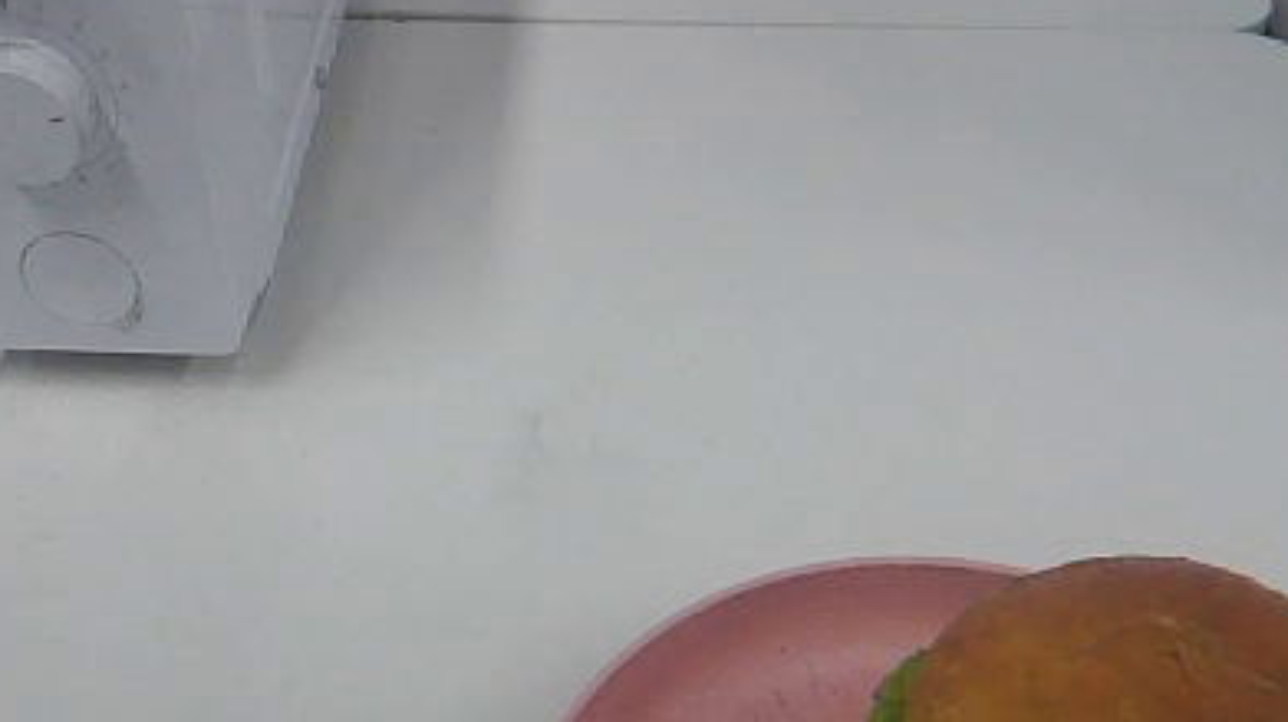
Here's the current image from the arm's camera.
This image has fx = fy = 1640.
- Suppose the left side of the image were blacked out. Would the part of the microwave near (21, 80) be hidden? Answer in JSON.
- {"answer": "yes"}
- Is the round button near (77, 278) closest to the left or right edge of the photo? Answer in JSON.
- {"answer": "left"}
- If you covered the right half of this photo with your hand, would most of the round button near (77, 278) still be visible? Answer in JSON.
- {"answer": "yes"}
